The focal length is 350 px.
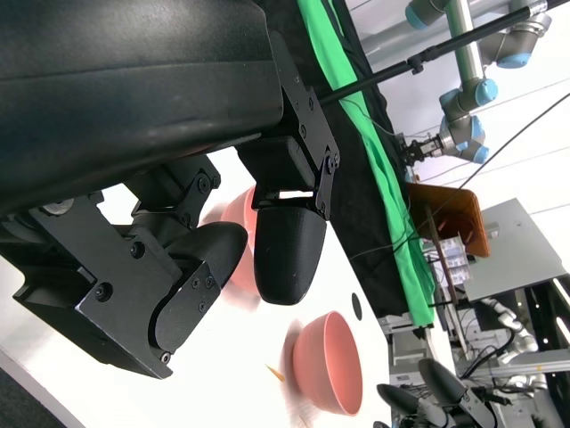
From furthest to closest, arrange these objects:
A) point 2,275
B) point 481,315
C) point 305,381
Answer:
point 481,315 > point 305,381 > point 2,275

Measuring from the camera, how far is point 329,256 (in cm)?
65.6

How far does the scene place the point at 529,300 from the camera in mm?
3231

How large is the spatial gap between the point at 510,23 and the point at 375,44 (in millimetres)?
1643

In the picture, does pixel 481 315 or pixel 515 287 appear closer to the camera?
pixel 515 287

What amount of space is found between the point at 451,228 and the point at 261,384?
40.93 inches

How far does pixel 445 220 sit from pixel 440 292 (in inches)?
14.09

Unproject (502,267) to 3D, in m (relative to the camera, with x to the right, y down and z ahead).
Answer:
(0.950, 0.237, 1.563)

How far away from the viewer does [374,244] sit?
1006 millimetres

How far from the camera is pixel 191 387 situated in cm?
26.7

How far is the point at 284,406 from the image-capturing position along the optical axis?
370 millimetres

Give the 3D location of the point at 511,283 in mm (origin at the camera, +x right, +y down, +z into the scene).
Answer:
(942, 293, 1486)

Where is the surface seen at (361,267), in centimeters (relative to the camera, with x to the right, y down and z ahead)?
(21.1, 15.9, 104.4)

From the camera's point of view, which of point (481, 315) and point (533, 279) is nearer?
point (533, 279)

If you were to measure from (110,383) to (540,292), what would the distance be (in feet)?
12.685

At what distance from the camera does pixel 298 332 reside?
1.486 ft

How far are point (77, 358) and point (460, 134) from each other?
163.6cm

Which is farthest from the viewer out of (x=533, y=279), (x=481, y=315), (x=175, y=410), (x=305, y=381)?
(x=481, y=315)

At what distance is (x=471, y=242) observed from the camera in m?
1.173

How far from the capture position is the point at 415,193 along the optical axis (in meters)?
1.293

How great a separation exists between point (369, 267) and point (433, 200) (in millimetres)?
378

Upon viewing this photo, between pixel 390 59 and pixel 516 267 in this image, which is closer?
pixel 516 267

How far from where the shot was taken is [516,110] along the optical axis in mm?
2234
